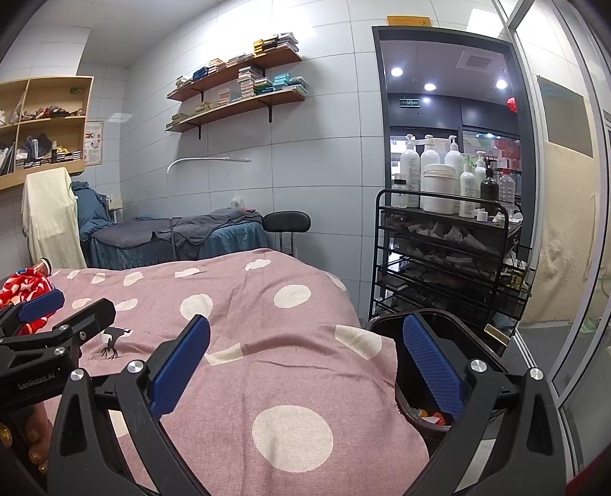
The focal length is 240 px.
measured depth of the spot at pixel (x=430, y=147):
73.8 cm
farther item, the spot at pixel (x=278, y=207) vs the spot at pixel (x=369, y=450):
the spot at pixel (x=278, y=207)
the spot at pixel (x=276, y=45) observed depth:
109.0 cm
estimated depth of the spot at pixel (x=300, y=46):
121.9 cm
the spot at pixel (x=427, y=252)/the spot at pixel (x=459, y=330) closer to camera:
the spot at pixel (x=459, y=330)
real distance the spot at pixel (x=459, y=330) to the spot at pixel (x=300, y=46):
178.5 cm
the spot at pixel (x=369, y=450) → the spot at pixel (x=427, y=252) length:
67.6 cm
